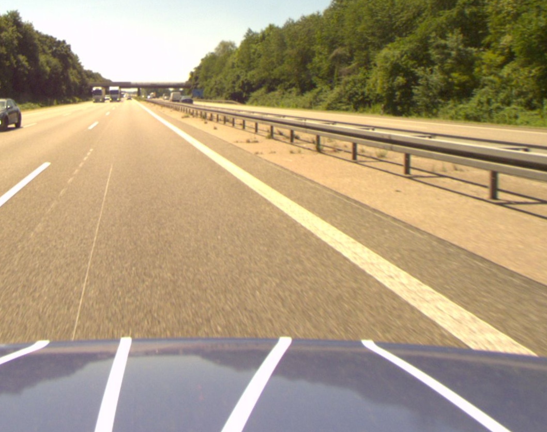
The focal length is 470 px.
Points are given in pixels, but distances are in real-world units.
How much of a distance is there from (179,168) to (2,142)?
9291 mm

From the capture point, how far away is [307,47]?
7647 centimetres

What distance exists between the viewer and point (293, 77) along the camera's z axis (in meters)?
81.2

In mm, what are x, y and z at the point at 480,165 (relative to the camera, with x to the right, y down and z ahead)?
(2510, -744, 7186)

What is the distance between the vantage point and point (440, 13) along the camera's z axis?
158ft

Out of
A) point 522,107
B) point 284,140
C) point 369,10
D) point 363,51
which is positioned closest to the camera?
point 284,140

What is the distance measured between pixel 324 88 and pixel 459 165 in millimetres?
64685

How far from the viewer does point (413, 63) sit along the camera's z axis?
4937 cm

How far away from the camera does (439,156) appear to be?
7.97 m

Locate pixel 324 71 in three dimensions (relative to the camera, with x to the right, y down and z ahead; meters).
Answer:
(7.02, -20.54, 70.06)

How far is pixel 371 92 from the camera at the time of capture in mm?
58977

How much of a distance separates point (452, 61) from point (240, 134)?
32.3 metres

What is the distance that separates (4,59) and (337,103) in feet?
147

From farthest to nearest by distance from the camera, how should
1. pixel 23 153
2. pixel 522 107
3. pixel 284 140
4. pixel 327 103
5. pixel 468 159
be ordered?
pixel 327 103 > pixel 522 107 > pixel 284 140 > pixel 23 153 > pixel 468 159

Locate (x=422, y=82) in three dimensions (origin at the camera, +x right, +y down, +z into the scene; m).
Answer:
(13.61, -13.06, 50.15)

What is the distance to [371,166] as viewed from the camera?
11534mm

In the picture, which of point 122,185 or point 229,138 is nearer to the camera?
point 122,185

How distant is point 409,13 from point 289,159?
45.9 meters

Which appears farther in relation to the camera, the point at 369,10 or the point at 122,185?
the point at 369,10

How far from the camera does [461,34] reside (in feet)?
155

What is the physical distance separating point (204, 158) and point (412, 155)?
5.14m

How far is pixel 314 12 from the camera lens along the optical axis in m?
77.2

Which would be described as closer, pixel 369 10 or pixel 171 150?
pixel 171 150
